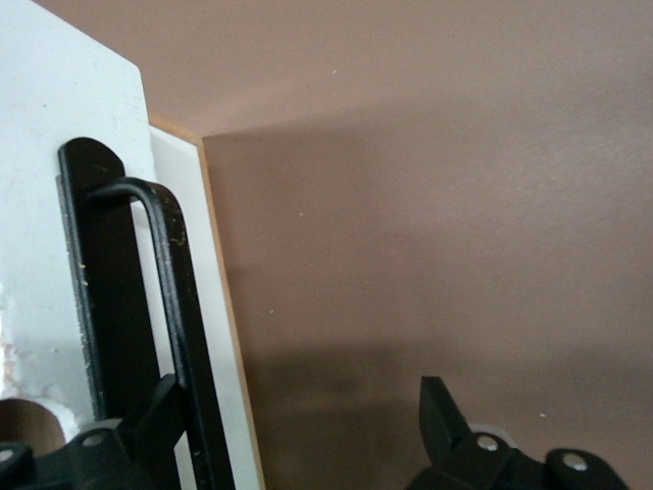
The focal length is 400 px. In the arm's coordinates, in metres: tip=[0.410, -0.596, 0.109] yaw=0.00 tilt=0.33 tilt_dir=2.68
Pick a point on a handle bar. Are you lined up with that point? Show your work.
Handle bar: pixel (179, 296)
Where the gripper would land: (364, 346)
Gap right in the image ≈ -0.036 m
Gap up in the image ≈ 0.044 m
Image right, in the arm's axes = (cos(yaw), sin(yaw)) = (cos(0.00), sin(0.00)) = (1.000, 0.000)
Image up, in the arm's axes = (-sin(yaw), cos(yaw)) = (0.000, 1.000)
Move = gap right × image right + gap up × image up = -0.036 × (1.000, 0.000) + 0.044 × (0.000, 1.000) = (-0.036, 0.044) m
Target = tip + move = (0.410, -0.596) + (-0.036, 0.044) = (0.374, -0.552) m
Distance to move = √((-0.036)² + 0.044²) = 0.057 m
Lined up (within 0.02 m)? 0.057 ≥ 0.02, so no
